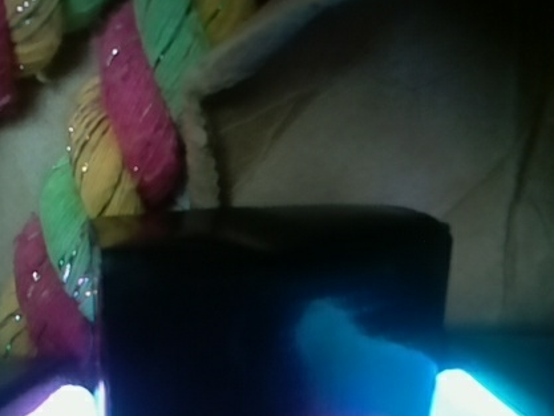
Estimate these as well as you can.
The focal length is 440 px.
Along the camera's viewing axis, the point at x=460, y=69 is 7.0 centimetres out.
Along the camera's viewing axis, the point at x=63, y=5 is 5.6 centimetres out.
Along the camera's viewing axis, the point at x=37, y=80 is 6.6 centimetres out.
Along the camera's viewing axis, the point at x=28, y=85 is 6.5 centimetres out.
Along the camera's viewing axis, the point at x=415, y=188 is 7.2 centimetres out.
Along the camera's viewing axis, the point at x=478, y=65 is 7.0 centimetres out.
